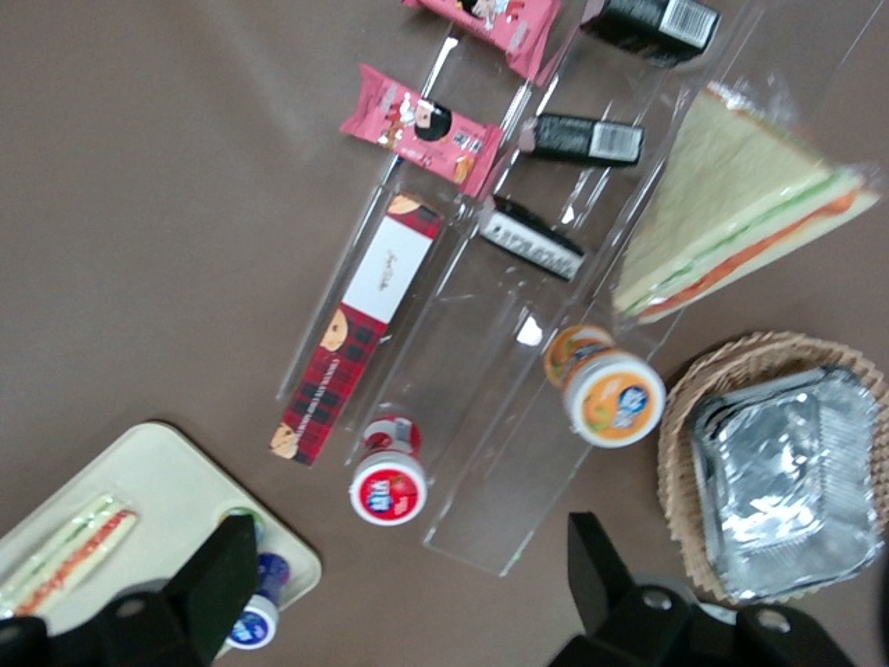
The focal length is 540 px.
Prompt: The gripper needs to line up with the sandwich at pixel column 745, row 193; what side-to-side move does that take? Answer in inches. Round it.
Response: right: 7

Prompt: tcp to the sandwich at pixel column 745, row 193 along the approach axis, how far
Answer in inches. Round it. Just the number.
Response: 6

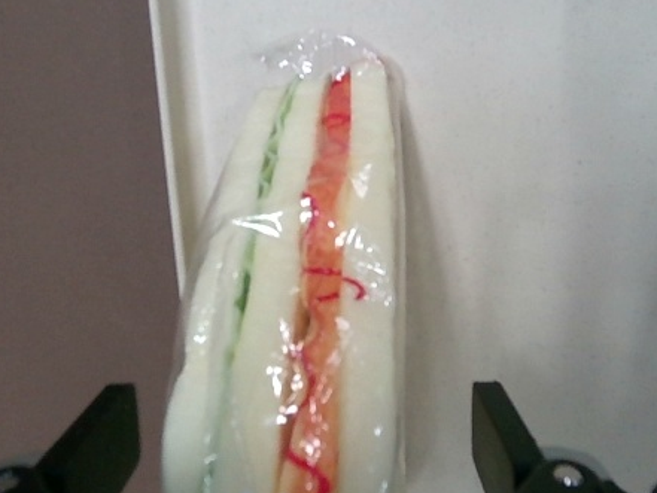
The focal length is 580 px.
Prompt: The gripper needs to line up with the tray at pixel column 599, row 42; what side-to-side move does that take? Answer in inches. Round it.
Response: right: 4

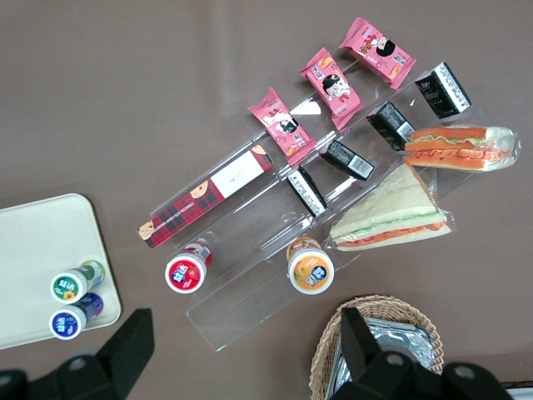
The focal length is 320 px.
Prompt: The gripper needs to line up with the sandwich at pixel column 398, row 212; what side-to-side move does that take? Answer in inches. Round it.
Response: right: 6

